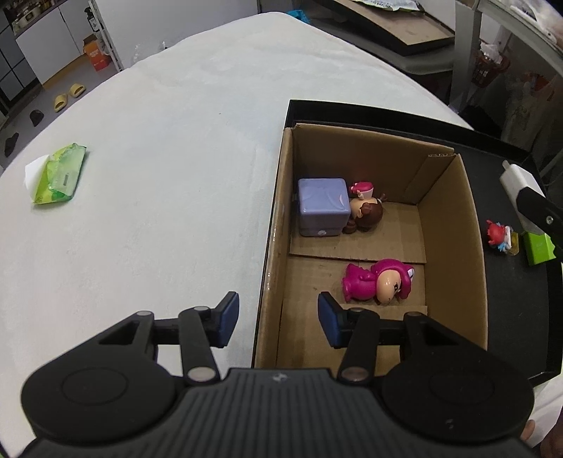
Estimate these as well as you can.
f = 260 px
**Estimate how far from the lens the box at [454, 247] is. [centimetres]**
Approximately 18.1 cm.

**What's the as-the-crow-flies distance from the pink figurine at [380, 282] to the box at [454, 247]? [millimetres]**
Approximately 71 mm.

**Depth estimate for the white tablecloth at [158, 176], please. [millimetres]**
Approximately 302 mm.

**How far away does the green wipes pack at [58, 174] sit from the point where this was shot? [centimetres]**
Approximately 28.0 cm.

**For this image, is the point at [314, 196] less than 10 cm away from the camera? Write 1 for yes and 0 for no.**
0

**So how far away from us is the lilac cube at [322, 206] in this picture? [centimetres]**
Approximately 21.4 cm.

